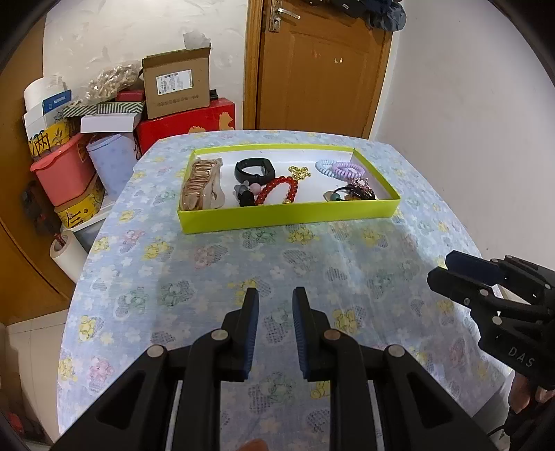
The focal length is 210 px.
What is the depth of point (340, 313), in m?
0.176
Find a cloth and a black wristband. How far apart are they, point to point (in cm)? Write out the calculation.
Cloth: pixel (151, 284), depth ≈ 17.9 cm
Black wristband: pixel (241, 176), depth ≈ 27.9 cm
Difference in the image plane ≈ 14.9 cm
Depth difference = 27.9 - 17.9 = 10.0 cm
Total distance = √(difference in the image plane² + depth difference²) = √(14.9² + 10.0²) = 17.9 cm
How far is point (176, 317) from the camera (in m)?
0.161
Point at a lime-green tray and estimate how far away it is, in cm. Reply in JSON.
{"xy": [197, 221], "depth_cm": 21.2}
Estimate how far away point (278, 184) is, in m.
0.292
